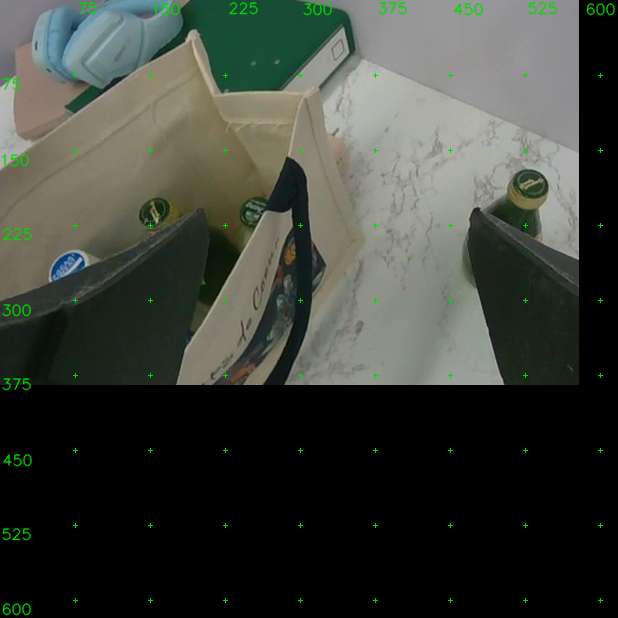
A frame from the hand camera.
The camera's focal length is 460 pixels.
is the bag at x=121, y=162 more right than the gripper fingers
No.
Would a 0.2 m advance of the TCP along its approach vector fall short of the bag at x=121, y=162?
No.
